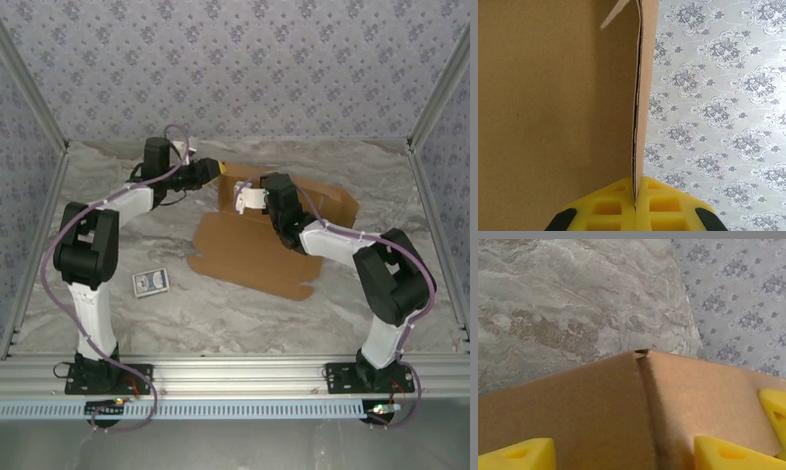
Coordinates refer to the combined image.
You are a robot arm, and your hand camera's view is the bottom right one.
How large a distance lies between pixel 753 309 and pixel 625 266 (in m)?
0.350

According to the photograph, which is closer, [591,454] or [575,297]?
[591,454]

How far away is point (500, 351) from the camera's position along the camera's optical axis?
0.803 feet

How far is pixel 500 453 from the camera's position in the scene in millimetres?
79

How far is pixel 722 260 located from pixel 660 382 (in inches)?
26.15

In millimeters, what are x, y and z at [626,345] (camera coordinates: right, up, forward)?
(-7, 12, 416)

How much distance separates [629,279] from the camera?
18.29 inches

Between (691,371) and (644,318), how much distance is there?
363 millimetres

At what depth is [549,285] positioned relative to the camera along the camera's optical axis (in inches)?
12.22

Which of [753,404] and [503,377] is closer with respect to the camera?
[753,404]

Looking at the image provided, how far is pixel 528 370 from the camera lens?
266 millimetres

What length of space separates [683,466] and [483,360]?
188 mm

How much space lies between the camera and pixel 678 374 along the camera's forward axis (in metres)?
0.108

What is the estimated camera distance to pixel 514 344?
0.259 m

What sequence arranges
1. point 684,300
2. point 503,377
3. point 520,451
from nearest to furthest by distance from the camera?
1. point 520,451
2. point 503,377
3. point 684,300

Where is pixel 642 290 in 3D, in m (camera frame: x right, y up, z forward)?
(0.015, 0.096, 0.493)

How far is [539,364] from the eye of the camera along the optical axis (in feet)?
0.916
